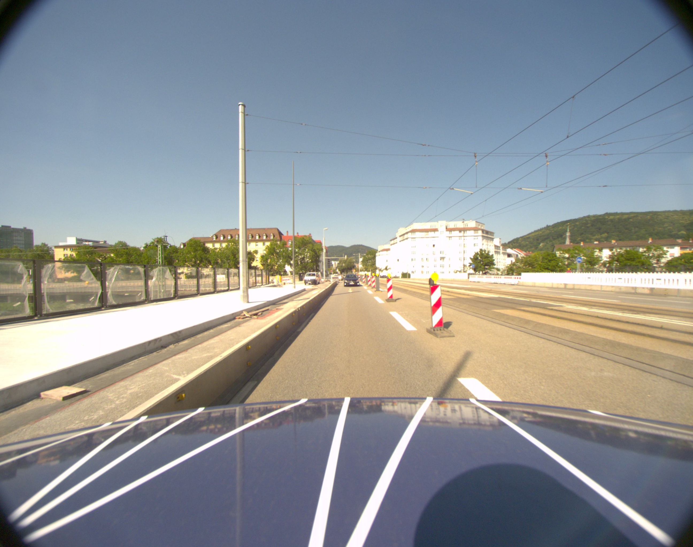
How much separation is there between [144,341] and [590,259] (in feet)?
337

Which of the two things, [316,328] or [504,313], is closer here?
[316,328]

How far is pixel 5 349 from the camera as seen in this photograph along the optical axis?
16.5 feet

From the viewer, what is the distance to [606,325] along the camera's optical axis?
20.3 feet

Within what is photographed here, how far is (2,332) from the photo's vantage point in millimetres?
6311

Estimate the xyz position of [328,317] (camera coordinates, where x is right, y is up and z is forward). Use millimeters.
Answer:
(-723, -1565, 9105)

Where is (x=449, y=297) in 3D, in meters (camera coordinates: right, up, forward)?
(5.59, -1.17, 13.40)

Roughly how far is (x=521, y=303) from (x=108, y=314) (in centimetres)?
1649

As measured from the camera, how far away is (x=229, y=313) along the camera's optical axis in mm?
9585

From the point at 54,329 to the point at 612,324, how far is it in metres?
15.0

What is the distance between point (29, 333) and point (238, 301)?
7646 millimetres

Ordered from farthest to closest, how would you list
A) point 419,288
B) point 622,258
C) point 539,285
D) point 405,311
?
point 622,258, point 539,285, point 419,288, point 405,311

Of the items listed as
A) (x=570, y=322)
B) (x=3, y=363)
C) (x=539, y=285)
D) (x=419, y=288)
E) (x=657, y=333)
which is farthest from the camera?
(x=539, y=285)

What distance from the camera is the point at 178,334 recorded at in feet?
21.1

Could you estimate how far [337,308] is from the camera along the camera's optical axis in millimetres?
11333

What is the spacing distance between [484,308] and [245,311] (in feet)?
31.8

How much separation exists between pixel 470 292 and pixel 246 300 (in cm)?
1422

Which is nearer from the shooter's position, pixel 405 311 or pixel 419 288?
pixel 405 311

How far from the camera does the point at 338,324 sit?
7.85 metres

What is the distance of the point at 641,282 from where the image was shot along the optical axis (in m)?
16.4

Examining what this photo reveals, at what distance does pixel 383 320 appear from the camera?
844 cm

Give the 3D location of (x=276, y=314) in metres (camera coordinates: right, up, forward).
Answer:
(-3.21, -1.70, 10.93)

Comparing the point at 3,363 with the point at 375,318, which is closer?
the point at 3,363
